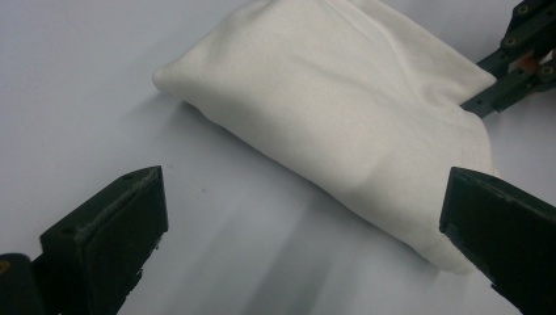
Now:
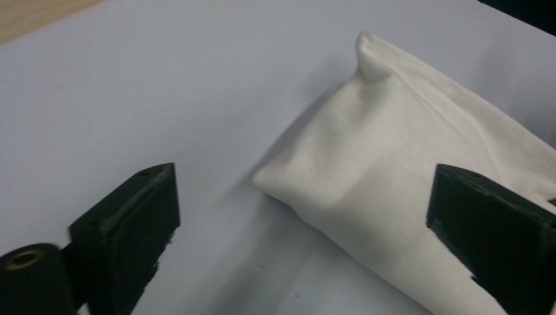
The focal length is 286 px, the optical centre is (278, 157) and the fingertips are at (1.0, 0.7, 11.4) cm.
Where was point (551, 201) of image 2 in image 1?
[461, 105]
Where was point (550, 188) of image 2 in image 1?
[456, 90]
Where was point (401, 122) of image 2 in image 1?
[300, 19]
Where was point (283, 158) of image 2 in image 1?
[179, 54]
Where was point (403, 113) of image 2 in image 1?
[303, 11]
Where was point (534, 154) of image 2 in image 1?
[439, 57]
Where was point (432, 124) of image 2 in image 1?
[336, 25]
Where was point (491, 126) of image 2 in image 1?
[399, 33]
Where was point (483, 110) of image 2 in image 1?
[390, 18]
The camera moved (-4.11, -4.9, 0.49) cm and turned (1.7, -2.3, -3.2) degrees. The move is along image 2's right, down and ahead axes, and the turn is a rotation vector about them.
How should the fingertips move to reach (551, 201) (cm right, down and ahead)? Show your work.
Same point in image 1: (461, 105)
Lens distortion: small
Without the rotation = (461, 105) rotated by (-1.7, 2.3, 3.2) degrees = (479, 123)
Parallax in y = 123 - 201 = -78 px
Pixels from centre = 123 - 157 = -34 px
Depth = (focal length * move down - pixels from centre * move ahead) / parallax = (286 * (-4.9) - (-34) * 0.49) / (-78) = (-1401.4 - (-16.66)) / (-78) = -1384.74 / (-78) = 17.8 cm
Right of the camera: about 17.2 cm
Down from the camera: about 2.7 cm
From the fingertips = (right, down, depth) - fingertips = (17.2, 2.7, 17.8) - (1.0, 0.7, 11.4) = (16.2, 2.0, 6.4) cm
Between the fingers? no
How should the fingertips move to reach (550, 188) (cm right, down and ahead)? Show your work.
Same point in image 1: (456, 90)
Lens distortion: small
Without the rotation = (456, 90) rotated by (-1.7, 2.3, 3.2) degrees = (475, 108)
Parallax in y = 108 - 188 = -80 px
Pixels from centre = 108 - 157 = -49 px
Depth = (focal length * move down - pixels from centre * move ahead) / parallax = (286 * (-4.9) - (-49) * 0.49) / (-80) = (-1401.4 - (-24.01)) / (-80) = -1377.39 / (-80) = 17.2 cm
Right of the camera: about 16.5 cm
Down from the camera: about 1.8 cm
From the fingertips = (right, down, depth) - fingertips = (16.5, 1.8, 17.2) - (1.0, 0.7, 11.4) = (15.5, 1.1, 5.8) cm
Between the fingers? no
